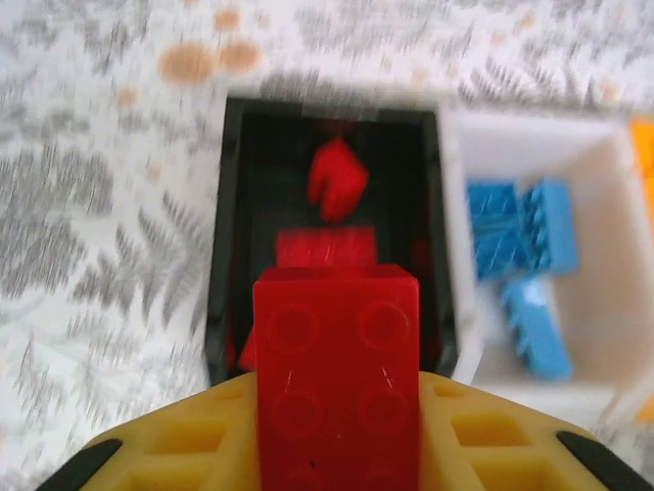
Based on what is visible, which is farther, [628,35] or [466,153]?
[628,35]

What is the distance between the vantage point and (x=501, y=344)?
271 mm

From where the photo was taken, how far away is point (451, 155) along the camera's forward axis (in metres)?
0.220

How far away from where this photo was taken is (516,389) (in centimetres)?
22.4

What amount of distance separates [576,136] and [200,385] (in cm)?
27.6

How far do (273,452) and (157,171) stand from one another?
0.832ft

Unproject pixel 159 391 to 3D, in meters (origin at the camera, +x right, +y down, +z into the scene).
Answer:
(-0.105, 0.089, 0.242)

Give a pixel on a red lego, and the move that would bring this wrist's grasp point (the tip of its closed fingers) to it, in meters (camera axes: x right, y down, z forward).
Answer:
(338, 369), offset (0.000, -0.011, -0.020)

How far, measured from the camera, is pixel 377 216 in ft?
0.938

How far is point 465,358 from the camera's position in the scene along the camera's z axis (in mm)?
190

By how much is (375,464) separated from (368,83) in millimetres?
304

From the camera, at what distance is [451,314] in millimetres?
194

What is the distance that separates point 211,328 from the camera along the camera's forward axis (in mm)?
180

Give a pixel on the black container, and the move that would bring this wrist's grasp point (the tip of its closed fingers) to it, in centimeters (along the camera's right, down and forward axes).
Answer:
(227, 236), offset (-5.2, -3.9, 10.0)

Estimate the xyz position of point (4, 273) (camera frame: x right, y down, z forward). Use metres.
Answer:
(-0.208, 0.018, 0.252)

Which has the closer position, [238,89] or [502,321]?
[502,321]

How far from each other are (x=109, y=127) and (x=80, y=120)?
0.86 inches

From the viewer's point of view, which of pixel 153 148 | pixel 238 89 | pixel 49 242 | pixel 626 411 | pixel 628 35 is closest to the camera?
pixel 626 411

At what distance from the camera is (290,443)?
0.074 meters

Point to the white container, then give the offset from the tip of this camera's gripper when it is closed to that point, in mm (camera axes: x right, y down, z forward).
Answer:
(454, 256), offset (61, -29, 108)
